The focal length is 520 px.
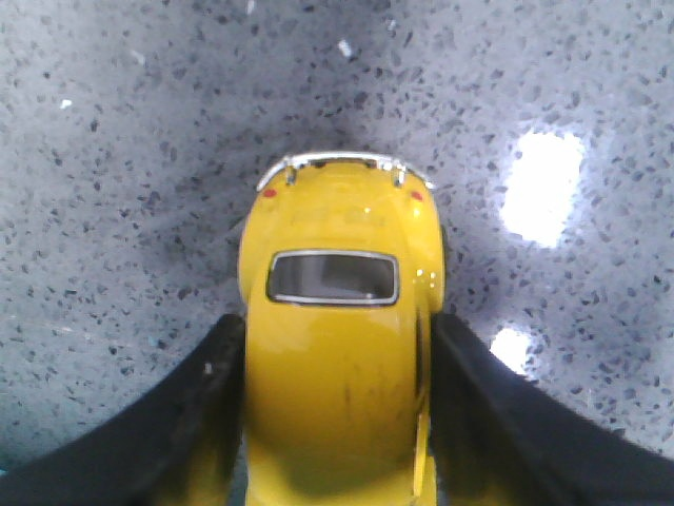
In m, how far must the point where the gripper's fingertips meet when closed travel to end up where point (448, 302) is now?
0.034

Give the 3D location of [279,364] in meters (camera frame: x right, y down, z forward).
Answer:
(-0.010, 0.023, 0.092)

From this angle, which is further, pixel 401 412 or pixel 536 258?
pixel 536 258

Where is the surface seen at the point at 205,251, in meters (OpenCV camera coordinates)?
(-0.034, 0.005, 0.133)

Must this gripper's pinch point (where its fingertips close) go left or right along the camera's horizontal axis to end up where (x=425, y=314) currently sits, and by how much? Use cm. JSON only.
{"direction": "right", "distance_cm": 1.8}

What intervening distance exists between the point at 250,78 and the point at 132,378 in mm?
88

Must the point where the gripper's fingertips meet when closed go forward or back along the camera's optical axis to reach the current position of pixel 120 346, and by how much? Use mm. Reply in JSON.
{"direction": "forward", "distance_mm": 27}

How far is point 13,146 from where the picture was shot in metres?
0.134

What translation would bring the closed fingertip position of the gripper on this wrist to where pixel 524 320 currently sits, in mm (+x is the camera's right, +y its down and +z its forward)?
(46, -12, 9)

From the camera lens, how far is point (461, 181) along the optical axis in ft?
0.394

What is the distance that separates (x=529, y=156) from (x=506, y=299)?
0.113 feet

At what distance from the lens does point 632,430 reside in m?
0.128

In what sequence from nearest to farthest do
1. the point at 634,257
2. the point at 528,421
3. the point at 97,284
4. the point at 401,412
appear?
the point at 528,421 < the point at 401,412 < the point at 634,257 < the point at 97,284

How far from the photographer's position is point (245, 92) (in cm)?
12.3

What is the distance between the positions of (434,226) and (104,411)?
0.356 feet

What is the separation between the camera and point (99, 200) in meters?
0.134

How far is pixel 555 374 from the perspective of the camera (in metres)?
0.128

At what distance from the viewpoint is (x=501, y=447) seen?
0.070 m

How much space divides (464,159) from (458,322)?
37 mm

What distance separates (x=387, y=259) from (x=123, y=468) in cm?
5.4

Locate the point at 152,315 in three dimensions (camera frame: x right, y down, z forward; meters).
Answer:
(-0.050, 0.022, 0.139)

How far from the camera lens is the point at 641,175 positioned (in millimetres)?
114

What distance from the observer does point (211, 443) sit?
0.256 feet

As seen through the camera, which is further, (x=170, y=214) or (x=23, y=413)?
(x=23, y=413)

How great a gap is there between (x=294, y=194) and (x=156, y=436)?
2.07 inches

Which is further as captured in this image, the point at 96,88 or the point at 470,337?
the point at 96,88

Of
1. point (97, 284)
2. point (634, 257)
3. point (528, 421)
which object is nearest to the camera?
point (528, 421)
